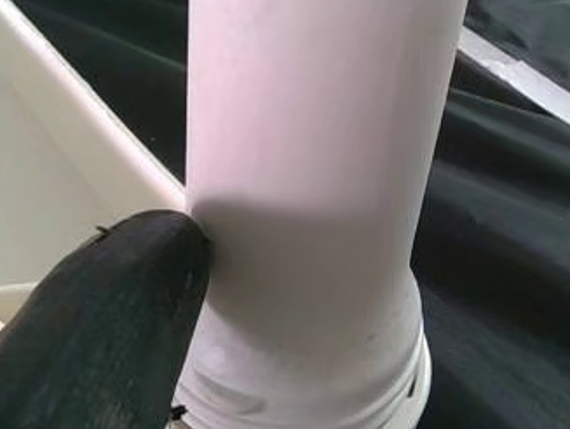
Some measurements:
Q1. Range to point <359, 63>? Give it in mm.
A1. Approximately 82 mm.

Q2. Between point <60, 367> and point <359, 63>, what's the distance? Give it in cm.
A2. Approximately 4.5 cm.

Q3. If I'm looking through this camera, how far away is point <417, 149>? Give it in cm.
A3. Approximately 9.3 cm.

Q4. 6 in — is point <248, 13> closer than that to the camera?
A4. Yes.

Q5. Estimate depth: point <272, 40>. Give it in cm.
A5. Approximately 8.0 cm.

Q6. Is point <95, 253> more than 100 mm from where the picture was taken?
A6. No.

